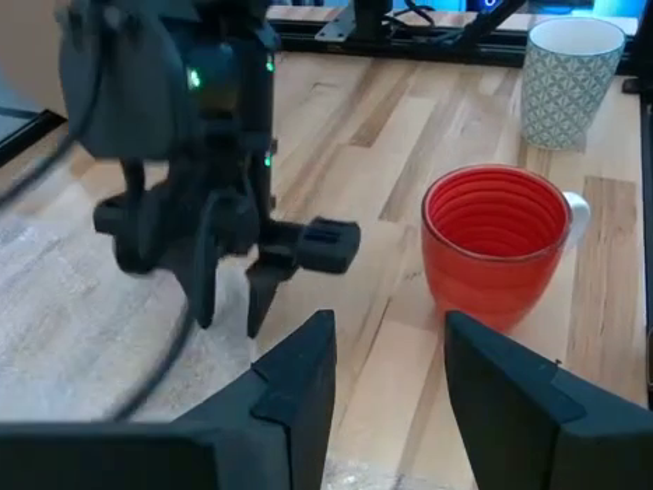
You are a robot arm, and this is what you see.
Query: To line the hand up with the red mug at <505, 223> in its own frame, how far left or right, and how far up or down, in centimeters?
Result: right by 9.9cm, down by 3.3cm
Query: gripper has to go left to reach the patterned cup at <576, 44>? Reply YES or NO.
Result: NO
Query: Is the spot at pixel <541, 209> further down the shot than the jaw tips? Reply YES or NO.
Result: NO
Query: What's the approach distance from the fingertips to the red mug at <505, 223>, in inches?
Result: 8.5in
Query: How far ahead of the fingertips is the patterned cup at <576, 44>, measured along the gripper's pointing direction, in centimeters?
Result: 35.2cm
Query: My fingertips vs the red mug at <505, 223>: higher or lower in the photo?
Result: lower
